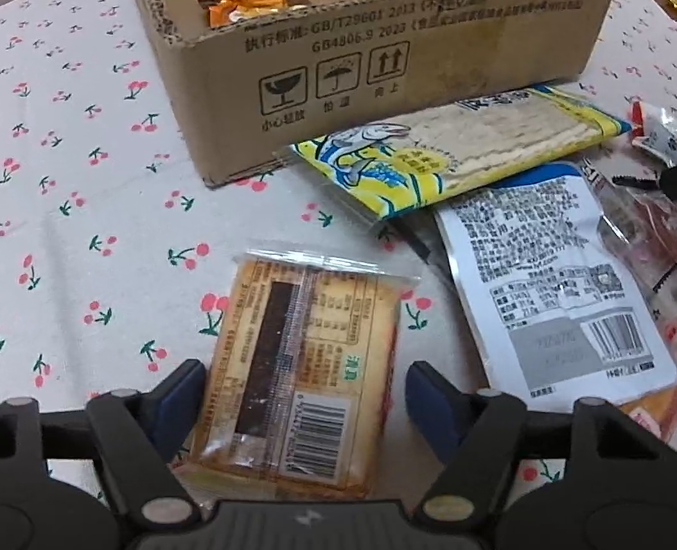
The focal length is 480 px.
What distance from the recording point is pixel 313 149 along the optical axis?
0.201 meters

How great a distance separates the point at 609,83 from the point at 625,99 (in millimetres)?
18

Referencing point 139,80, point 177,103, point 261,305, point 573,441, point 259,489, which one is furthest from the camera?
point 139,80

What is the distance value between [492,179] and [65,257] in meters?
0.183

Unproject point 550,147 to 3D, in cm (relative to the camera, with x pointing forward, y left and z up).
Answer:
(19.5, -9.6, 5.6)

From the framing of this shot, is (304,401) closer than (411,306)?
Yes

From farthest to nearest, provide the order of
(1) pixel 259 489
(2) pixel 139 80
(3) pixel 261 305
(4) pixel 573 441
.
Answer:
(2) pixel 139 80 > (3) pixel 261 305 > (1) pixel 259 489 > (4) pixel 573 441

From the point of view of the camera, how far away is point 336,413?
0.453ft

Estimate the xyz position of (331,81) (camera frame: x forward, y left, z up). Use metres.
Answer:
(0.185, 0.002, 0.079)

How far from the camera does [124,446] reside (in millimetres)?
74

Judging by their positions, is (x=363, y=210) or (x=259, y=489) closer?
(x=259, y=489)

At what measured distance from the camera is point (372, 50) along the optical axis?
0.181 meters

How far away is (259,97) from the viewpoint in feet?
0.573

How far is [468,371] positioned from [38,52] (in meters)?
0.336

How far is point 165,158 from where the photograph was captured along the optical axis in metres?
0.216

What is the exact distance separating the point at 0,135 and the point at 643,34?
520 mm

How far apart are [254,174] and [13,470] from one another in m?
0.173

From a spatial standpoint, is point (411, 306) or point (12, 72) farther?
point (12, 72)

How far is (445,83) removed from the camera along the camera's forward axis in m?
0.219

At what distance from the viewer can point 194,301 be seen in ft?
0.588

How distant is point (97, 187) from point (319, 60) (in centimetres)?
12.0

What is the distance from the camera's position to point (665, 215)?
8.27 inches

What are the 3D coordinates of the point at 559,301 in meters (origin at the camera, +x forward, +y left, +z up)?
(0.154, -0.077, -0.010)
